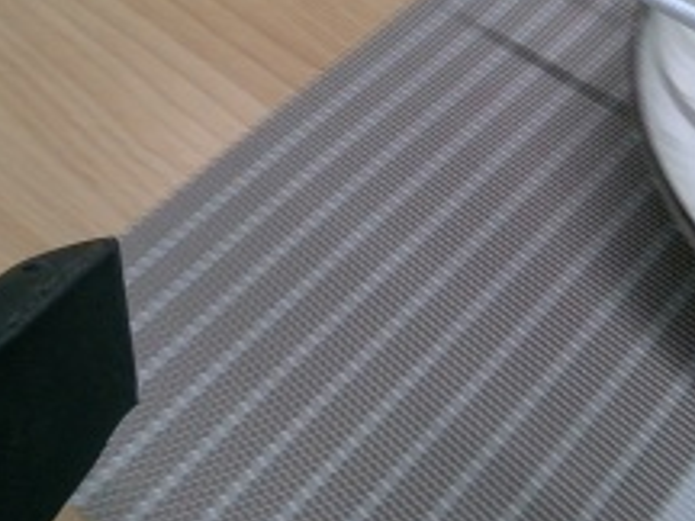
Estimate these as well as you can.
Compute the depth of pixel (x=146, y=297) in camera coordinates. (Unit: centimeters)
The depth is 19.5 cm.
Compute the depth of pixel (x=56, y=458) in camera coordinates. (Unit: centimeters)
The depth is 7.6 cm.
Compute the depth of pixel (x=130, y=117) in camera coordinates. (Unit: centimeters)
The depth is 22.5 cm.
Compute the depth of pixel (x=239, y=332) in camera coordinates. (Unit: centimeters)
The depth is 18.8 cm.
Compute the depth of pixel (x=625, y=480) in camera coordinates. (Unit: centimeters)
The depth is 16.0 cm.
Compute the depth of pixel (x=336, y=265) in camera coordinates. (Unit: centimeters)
The depth is 19.4 cm.
